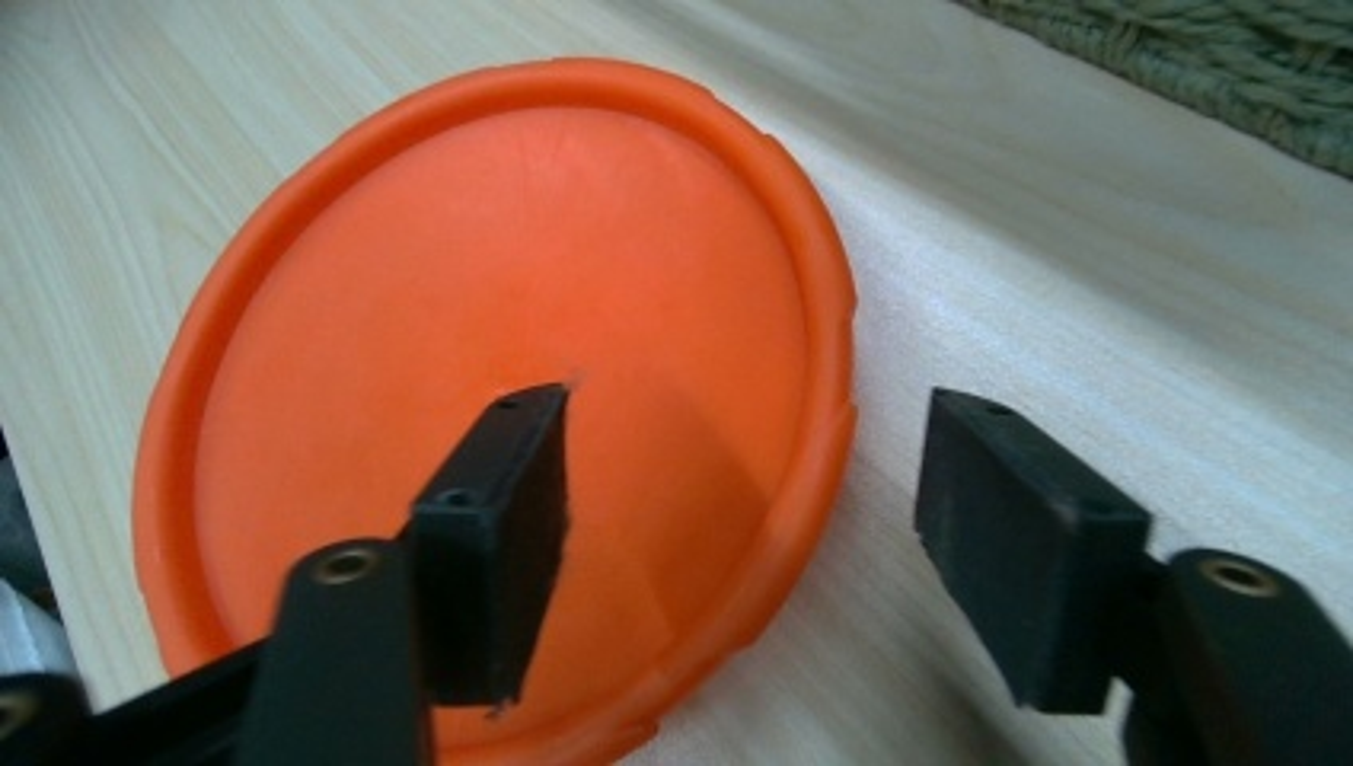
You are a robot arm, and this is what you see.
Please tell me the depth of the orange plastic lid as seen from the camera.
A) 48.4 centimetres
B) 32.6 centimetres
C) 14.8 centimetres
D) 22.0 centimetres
C

